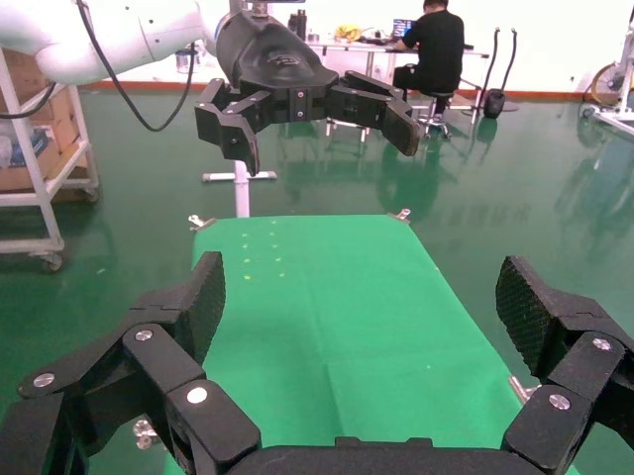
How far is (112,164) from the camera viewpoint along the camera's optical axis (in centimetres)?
311.3

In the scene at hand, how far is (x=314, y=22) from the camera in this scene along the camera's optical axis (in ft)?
13.92

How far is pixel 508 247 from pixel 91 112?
3.85 meters

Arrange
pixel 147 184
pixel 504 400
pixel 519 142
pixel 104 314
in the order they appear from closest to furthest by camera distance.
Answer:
1. pixel 504 400
2. pixel 104 314
3. pixel 147 184
4. pixel 519 142

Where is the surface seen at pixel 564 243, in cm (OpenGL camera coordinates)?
(149.9, -3.9, -253.9)

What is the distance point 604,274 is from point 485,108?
2.67m

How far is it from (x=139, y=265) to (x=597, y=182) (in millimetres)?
3276

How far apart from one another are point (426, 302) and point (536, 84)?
4.98 meters

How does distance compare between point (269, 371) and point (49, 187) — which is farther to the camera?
point (49, 187)

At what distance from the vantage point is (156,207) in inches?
101.95

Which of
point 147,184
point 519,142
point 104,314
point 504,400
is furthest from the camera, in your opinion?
point 519,142

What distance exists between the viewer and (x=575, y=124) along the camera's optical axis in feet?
14.26

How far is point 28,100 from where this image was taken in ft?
6.03

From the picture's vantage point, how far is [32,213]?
2.31 meters

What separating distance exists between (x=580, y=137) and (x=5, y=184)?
4457mm

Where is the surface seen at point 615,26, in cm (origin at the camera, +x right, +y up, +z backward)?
(327.8, 232.4, -457.3)

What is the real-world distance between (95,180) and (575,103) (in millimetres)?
5135

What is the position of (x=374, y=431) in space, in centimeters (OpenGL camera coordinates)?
(9.3, -31.1, -68.0)

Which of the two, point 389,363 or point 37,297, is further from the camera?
point 37,297

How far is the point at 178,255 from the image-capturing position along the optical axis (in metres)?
2.17

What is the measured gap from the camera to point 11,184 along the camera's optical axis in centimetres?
183.4

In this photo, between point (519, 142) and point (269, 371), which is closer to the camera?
point (269, 371)

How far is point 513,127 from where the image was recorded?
4.26 m
